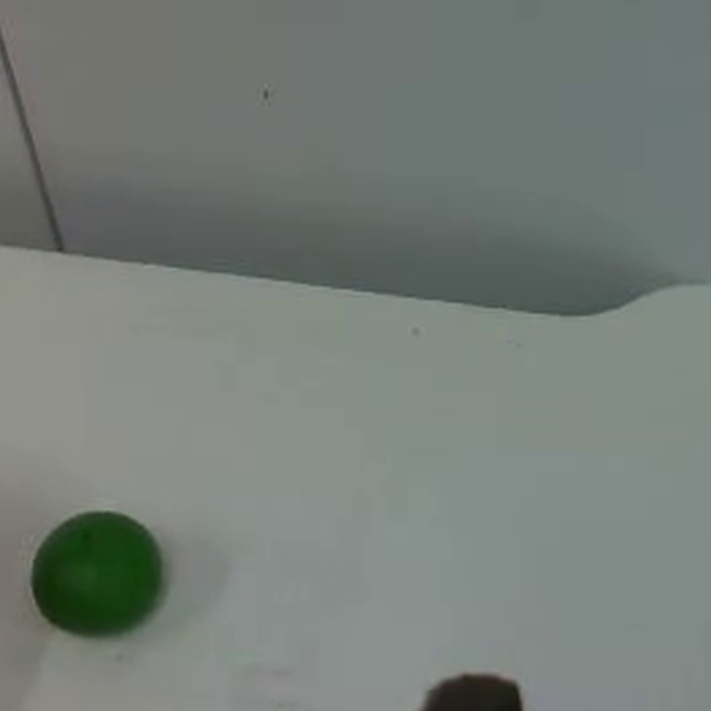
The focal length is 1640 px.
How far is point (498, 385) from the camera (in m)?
0.690
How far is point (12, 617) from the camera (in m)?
0.604
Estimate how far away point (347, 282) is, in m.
0.762
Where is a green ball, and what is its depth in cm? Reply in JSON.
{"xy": [98, 569], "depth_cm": 57.6}
